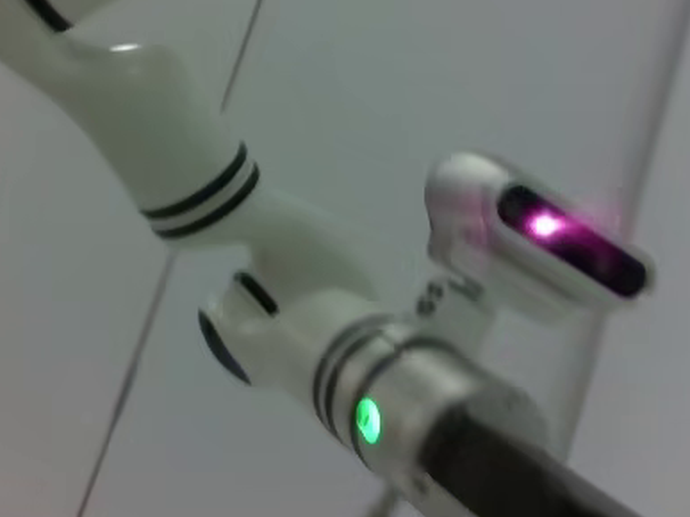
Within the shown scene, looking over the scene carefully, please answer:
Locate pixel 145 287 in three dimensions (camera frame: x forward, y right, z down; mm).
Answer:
(822, -153, 23)

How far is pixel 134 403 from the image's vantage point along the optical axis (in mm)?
822

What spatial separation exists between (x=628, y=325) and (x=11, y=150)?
0.509 metres

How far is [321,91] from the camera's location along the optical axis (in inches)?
33.86

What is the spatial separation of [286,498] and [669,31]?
20.09 inches

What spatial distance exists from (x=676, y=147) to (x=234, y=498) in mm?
463

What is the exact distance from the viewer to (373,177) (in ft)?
2.889

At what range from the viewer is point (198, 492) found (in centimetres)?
84.2

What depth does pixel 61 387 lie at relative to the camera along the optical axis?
0.805 meters

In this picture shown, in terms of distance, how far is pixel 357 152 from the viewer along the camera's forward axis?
2.867 ft

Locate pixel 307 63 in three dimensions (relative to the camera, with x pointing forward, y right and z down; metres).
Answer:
(0.854, -0.030, -0.156)

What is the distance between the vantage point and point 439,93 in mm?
893

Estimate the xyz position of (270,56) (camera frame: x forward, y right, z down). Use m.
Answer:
(0.843, -0.059, -0.160)

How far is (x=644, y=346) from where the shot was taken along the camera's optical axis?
87.7 cm

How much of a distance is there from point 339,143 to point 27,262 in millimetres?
262

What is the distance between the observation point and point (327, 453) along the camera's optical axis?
2.872ft

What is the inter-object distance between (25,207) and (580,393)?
0.485 meters

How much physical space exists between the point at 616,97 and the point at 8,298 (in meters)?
0.530
